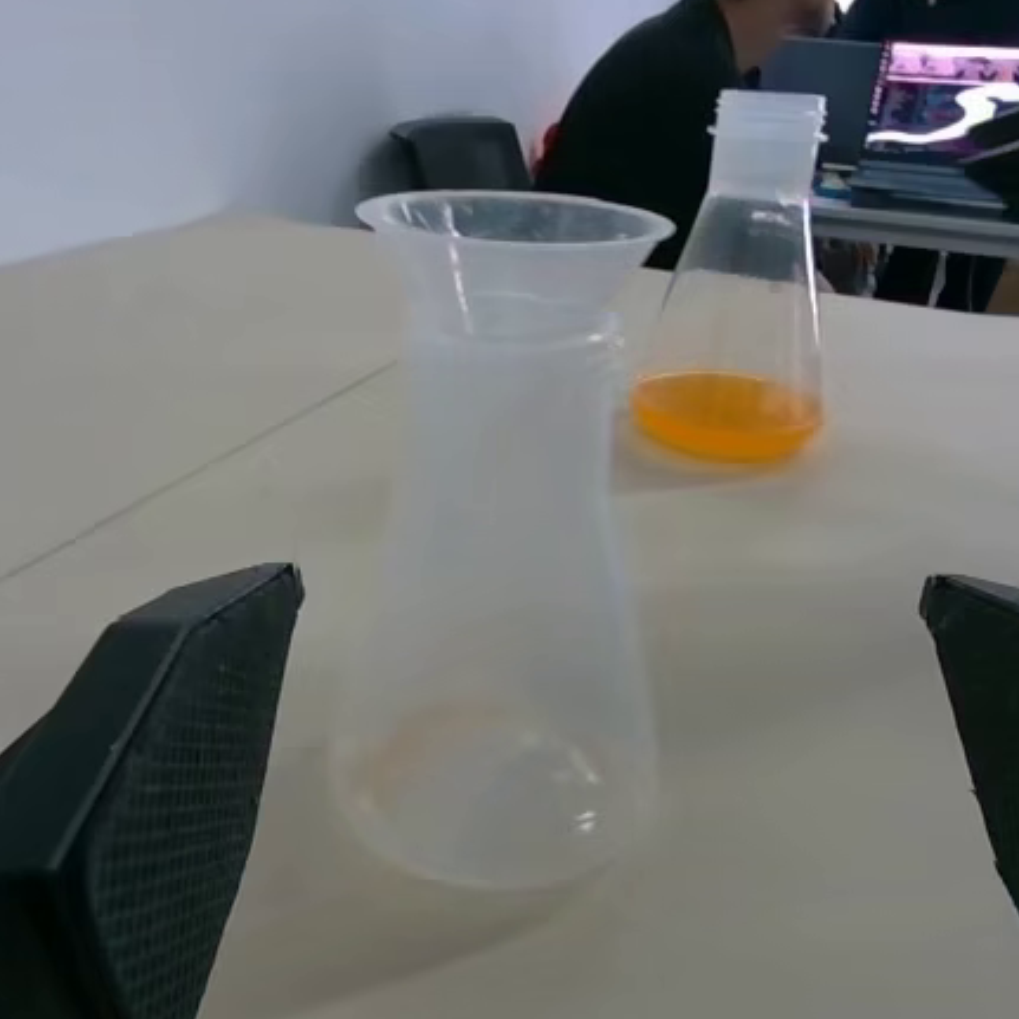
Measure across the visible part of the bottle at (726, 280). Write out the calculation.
True span: about 15.2 cm
Endpoints: (725, 459), (728, 93)
Span in the image = sqrt((728 - 725)^2 + (459 - 93)^2) = 366 px
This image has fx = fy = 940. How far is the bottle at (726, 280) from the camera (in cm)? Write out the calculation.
Depth = focal length * true span / span in the image = 940 * 15.2 / 366 = 39.0 cm
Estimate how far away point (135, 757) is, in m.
0.063
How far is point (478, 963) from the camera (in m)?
0.200
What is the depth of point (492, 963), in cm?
20.0
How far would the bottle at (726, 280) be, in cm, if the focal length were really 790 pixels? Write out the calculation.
Depth = focal length * true span / span in the image = 790 * 15.2 / 366 = 32.8 cm
